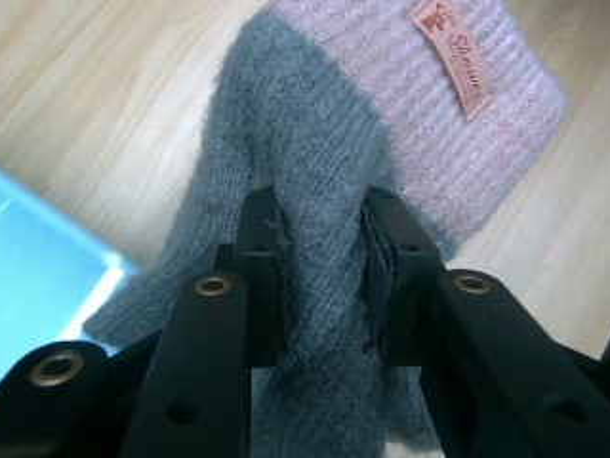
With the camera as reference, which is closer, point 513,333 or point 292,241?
point 513,333

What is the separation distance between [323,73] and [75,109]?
247 mm

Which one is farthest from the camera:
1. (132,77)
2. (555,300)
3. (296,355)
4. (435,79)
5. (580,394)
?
(132,77)

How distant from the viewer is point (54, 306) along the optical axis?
0.256 meters

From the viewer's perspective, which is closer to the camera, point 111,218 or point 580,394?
point 580,394

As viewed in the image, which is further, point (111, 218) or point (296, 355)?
point (111, 218)

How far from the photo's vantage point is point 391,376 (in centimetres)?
9.6

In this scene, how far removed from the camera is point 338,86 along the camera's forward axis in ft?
0.335

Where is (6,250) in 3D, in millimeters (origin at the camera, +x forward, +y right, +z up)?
(262, -195, -14)

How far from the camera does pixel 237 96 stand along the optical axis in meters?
0.105

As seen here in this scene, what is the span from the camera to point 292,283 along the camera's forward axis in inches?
3.74

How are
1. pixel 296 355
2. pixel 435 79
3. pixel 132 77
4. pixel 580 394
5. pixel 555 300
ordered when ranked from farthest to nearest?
1. pixel 132 77
2. pixel 555 300
3. pixel 435 79
4. pixel 296 355
5. pixel 580 394

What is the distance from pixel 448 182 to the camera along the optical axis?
127 millimetres

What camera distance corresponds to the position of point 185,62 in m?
0.288

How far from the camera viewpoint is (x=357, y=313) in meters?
0.095

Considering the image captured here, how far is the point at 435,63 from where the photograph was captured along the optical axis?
0.114m

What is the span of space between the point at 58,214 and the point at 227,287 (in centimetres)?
24.4

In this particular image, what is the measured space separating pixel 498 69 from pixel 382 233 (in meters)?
0.074

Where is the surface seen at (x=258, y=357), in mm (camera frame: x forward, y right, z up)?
(84, -10, -26)

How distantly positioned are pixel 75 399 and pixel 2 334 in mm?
257

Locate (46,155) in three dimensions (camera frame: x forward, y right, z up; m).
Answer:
(0.274, -0.176, 0.050)

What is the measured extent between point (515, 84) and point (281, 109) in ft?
0.254

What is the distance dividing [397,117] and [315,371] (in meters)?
0.069
